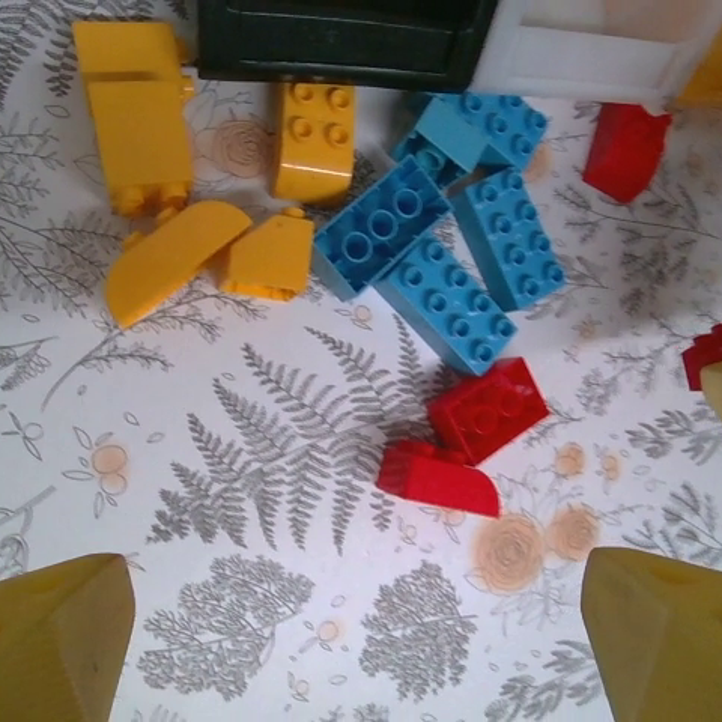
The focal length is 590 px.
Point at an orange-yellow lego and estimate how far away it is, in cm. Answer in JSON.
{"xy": [316, 124], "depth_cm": 24.9}
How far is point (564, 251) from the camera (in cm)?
31.1
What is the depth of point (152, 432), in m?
0.241
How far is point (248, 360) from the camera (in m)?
0.255
